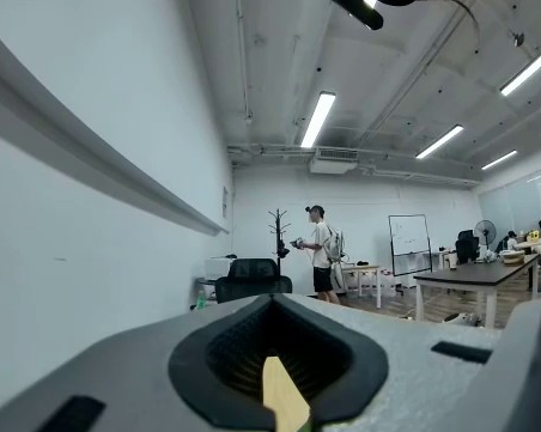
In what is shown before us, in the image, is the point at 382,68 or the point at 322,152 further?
the point at 322,152

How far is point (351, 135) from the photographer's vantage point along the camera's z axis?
3567 millimetres

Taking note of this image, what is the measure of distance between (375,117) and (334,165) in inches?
51.55

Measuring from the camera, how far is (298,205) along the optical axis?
4101 millimetres

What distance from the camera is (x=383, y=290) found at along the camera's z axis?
11.322 ft

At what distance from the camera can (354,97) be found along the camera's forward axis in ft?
8.334

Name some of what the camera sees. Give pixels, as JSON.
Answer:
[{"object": "person", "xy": [321, 248]}]

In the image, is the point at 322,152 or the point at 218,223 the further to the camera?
the point at 322,152

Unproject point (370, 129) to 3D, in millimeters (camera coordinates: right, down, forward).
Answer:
(2083, -1766, 3233)

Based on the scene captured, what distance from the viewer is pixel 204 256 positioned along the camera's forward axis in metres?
2.429

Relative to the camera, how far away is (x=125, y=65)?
0.548 metres

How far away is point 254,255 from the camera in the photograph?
3.833 m

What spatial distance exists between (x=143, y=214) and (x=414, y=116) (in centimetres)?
484.9

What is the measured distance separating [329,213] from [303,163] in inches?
54.45

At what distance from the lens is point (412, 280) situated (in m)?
3.680

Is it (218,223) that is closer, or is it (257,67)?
(257,67)

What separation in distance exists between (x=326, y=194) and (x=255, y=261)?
337.4 centimetres

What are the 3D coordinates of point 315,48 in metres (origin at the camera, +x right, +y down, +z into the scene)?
(0.558, -2.028, 1.653)
